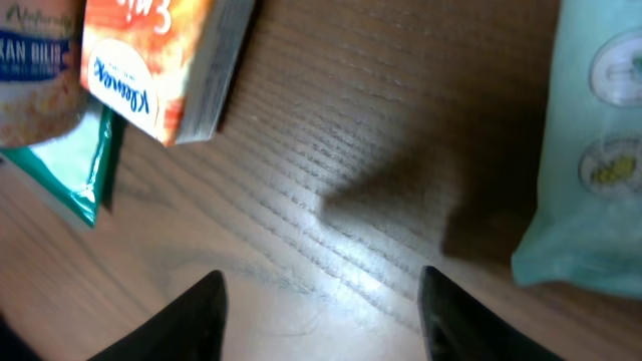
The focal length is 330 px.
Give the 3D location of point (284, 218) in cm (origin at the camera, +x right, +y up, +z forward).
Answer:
(-1.3, -1.6, 13.0)

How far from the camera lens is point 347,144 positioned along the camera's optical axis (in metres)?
0.11

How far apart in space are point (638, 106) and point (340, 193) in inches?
3.11

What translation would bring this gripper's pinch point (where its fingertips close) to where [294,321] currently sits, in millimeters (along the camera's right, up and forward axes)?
(-10, -27, 45)

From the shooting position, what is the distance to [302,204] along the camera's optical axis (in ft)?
0.41

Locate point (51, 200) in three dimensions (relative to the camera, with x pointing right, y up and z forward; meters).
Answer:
(-0.164, -0.013, 0.198)

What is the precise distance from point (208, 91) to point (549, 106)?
0.10 m

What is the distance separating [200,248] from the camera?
0.15 meters

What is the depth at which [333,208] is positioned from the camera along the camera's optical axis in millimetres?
120

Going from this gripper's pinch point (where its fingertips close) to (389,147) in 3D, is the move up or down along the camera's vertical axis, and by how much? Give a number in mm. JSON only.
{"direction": "up", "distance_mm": 45}

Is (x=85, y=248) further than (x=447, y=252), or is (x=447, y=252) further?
(x=85, y=248)

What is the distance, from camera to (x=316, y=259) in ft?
0.42

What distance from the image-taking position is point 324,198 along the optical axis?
0.12 metres

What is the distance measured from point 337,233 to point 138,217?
0.358 ft

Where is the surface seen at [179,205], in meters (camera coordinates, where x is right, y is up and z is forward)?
(-0.065, -0.012, 0.152)

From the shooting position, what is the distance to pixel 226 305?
0.10 m

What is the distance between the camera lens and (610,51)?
0.06 meters

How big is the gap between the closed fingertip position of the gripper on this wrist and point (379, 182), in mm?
43

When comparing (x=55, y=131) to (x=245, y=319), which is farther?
(x=245, y=319)

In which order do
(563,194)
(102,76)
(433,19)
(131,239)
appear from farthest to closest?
1. (131,239)
2. (102,76)
3. (433,19)
4. (563,194)

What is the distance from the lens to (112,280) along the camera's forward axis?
7.47 inches

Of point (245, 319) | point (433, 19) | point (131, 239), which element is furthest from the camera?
point (131, 239)

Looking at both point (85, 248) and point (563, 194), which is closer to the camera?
point (563, 194)

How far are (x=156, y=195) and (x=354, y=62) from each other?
4.46 inches

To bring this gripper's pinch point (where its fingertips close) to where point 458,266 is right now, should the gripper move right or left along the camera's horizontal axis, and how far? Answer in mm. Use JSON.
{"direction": "right", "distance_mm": 46}

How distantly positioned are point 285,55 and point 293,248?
73mm

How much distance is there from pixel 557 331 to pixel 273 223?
10.1cm
